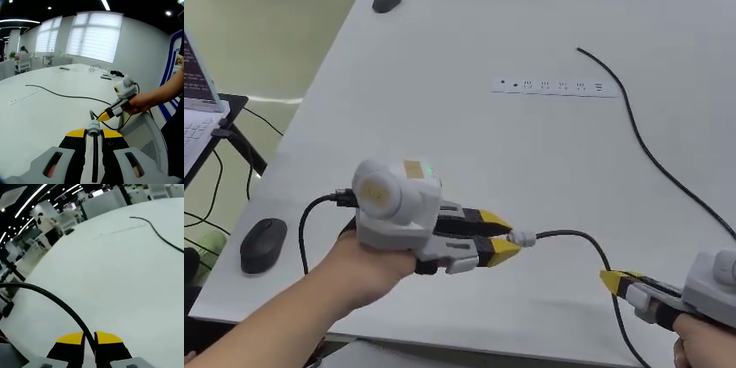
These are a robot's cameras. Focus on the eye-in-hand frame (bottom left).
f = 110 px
### Distance of pixel (119, 217) from camera < 100 cm? True or false?
true

### what is distance of pixel (12, 359) to the camera
(in cm) Reply in plain English.
It's about 18.0 cm away.

### Tell me how far it is between pixel (44, 237) and pixel (75, 228). (in cm) Reply in plain English.
It's about 342.9 cm.

